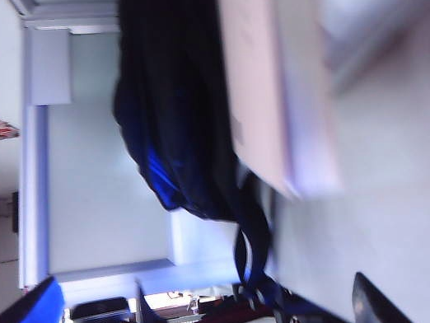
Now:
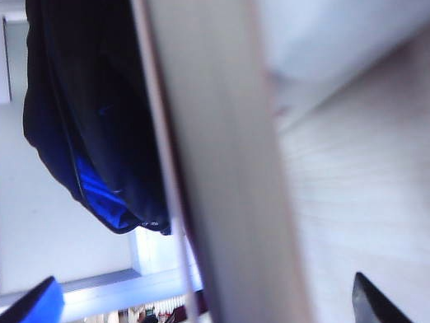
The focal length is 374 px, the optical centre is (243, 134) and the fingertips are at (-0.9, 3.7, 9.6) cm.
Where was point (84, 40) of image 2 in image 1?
[171, 38]
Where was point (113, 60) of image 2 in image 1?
[190, 55]
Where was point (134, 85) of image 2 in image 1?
[204, 75]
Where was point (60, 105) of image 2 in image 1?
[144, 89]
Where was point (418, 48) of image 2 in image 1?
[414, 35]
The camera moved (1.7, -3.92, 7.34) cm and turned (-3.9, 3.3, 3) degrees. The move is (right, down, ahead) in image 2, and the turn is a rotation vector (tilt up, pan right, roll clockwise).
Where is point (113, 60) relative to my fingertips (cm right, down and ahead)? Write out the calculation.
In image 1: (190, 55)
Lens distortion: small
Corrected for the turn = (190, 55) rotated by (3.9, -3.3, -3) degrees = (162, 31)
Parallax in x = 162 - 113 = 49 px
Pixels from centre = 162 - 243 = -81 px
Depth = (focal length * move right - pixels from centre * move ahead) / parallax = (374 * 1.7 - (-81) * 7.34) / 49 = (635.8 - (-594.54)) / 49 = 1230.34 / 49 = 25.1 cm
Right of the camera = (x - centre x) * depth / focal length = (113 - 243) * 25.1 / 374 = -8.7 cm
Down from the camera = (y - centre y) * depth / focal length = (60 - 134) * 25.1 / 374 = -5.0 cm
Offset = (right, down, depth) - fingertips = (-8.7, -5.0, 25.1) - (-0.9, 3.7, 9.6) = (-7.8, -8.7, 15.5) cm
Would closing now pinch that exact spot? no
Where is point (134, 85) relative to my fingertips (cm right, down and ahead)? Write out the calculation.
In image 1: (204, 75)
Lens distortion: small
Corrected for the turn = (204, 75) rotated by (3.9, -3.3, -3) degrees = (178, 51)
Parallax in x = 178 - 134 = 44 px
Pixels from centre = 178 - 243 = -65 px
Depth = (focal length * move right - pixels from centre * move ahead) / parallax = (374 * 1.7 - (-65) * 7.34) / 44 = (635.8 - (-477.1)) / 44 = 1112.9 / 44 = 25.3 cm
Right of the camera = (x - centre x) * depth / focal length = (134 - 243) * 25.3 / 374 = -7.4 cm
Down from the camera = (y - centre y) * depth / focal length = (85 - 134) * 25.3 / 374 = -3.3 cm
Offset = (right, down, depth) - fingertips = (-7.4, -3.3, 25.3) - (-0.9, 3.7, 9.6) = (-6.5, -7.0, 15.7) cm
Would closing now pinch that exact spot? no
